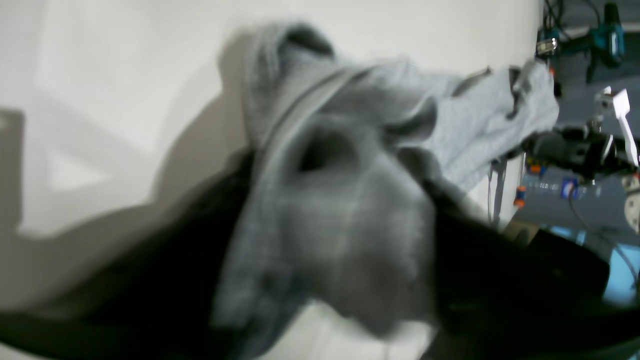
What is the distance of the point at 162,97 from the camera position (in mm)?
87

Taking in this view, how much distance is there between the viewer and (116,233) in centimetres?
8.5

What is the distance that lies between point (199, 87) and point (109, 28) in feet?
0.09

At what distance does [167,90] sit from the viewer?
8.8 cm

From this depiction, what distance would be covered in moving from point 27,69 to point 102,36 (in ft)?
0.06

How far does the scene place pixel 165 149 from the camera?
0.297ft

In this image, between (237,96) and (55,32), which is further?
(237,96)

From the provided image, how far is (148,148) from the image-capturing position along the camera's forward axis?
87mm

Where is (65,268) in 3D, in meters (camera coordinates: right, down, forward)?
(-0.076, 0.025, 0.078)

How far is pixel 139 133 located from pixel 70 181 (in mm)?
22

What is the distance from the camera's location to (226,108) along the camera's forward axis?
0.335ft

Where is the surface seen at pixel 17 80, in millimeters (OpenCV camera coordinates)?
(-75, -25, 64)

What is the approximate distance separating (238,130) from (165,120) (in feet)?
0.08

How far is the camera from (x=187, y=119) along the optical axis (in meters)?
0.09

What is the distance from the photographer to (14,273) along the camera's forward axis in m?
0.07

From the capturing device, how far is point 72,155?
0.07 metres

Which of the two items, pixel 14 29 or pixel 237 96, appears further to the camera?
pixel 237 96

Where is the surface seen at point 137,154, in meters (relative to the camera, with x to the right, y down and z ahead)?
(-0.059, -0.009, 0.085)

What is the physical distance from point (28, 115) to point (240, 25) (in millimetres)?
69

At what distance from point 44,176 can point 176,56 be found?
50 mm
